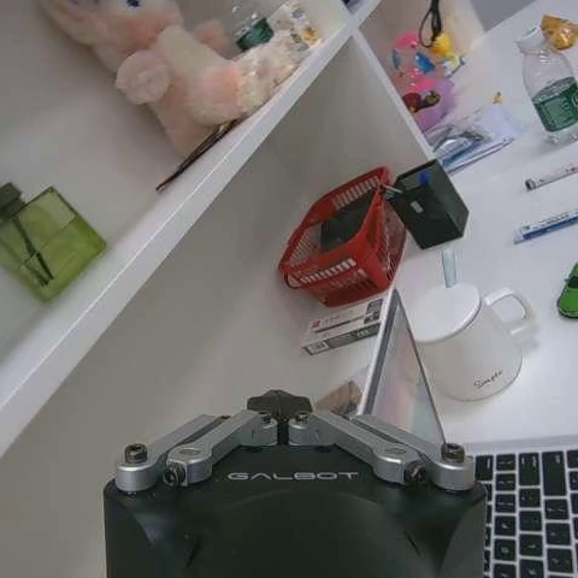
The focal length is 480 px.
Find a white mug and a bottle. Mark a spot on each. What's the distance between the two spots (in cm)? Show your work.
White mug: at (470, 349), depth ≈ 44.5 cm
Bottle: at (553, 87), depth ≈ 67.7 cm
Difference in the image plane ≈ 41.9 cm
Depth difference = 67.7 − 44.5 = 23.2 cm
Straight-line distance = √(difference in the image plane² + depth difference²) = √(41.9² + 23.2²) = 47.9 cm
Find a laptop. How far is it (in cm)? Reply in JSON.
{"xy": [560, 520], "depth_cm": 35.4}
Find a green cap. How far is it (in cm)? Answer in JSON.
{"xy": [4, 204], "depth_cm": 47.8}
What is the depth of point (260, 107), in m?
0.570
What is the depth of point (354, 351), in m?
0.696
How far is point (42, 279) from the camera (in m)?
0.491
